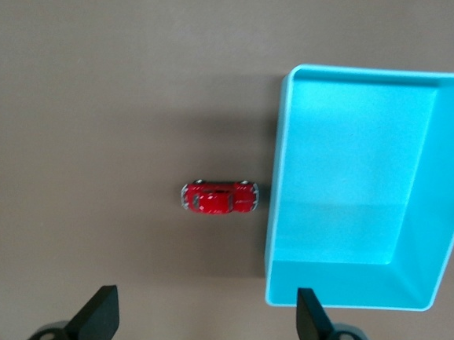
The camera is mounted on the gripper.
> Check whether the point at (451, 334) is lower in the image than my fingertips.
yes
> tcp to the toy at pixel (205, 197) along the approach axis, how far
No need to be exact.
~28 cm
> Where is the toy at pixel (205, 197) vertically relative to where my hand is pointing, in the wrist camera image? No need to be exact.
up 1 cm
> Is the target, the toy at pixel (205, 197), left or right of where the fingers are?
left
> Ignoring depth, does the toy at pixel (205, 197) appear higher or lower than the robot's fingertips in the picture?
higher
